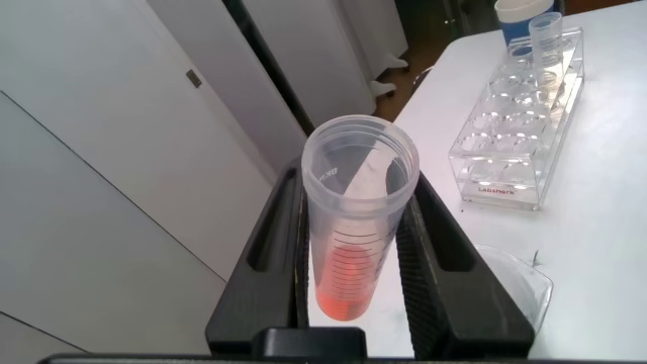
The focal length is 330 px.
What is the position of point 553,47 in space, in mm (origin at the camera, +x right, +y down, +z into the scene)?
(264, -150, 362)

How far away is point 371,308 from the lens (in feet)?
1.126

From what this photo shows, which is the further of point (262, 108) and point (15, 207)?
point (262, 108)

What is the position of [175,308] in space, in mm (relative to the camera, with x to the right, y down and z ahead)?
(-496, 446, 1133)

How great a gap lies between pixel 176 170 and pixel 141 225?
0.781 feet

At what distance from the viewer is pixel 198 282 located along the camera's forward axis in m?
1.183

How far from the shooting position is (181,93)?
83.2 centimetres

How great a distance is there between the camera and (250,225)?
110.5 cm

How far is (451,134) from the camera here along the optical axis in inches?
18.93

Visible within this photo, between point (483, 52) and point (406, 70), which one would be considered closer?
point (483, 52)

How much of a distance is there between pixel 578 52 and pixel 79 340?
132.0 cm

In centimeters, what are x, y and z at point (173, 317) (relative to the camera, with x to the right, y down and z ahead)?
(-50.2, 47.7, 113.1)

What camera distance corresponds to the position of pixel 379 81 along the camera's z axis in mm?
2206

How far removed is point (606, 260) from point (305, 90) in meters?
1.488

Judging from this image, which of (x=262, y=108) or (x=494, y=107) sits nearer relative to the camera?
(x=494, y=107)

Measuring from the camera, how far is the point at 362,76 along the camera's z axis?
1.802m

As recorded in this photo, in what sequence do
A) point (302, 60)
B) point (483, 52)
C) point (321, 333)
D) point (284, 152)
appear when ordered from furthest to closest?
point (302, 60)
point (284, 152)
point (483, 52)
point (321, 333)

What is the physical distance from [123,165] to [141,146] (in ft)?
0.287

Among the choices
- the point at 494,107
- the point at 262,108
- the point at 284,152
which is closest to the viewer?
the point at 494,107

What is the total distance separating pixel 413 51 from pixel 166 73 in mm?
1950

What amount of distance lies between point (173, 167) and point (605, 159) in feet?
3.099

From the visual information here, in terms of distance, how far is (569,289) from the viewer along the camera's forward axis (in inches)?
10.72

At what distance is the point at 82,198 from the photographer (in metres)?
0.911
